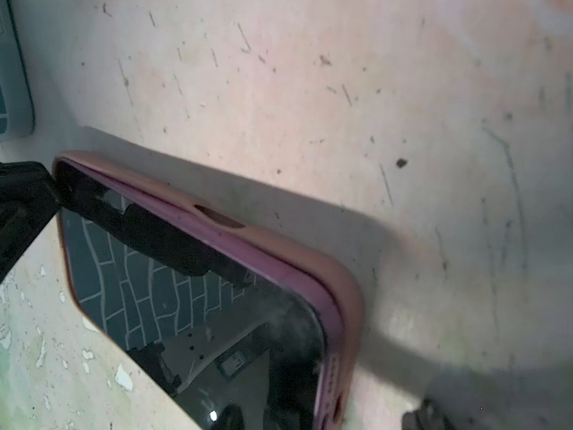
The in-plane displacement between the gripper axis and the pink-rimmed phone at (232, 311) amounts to 2.6 centimeters left and 1.6 centimeters up.
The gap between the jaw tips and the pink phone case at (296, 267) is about 3.8 centimeters.
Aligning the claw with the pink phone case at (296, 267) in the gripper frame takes 0.6 centimeters left and 3.2 centimeters up.
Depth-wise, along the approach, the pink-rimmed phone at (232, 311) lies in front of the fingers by 2.2 centimeters.
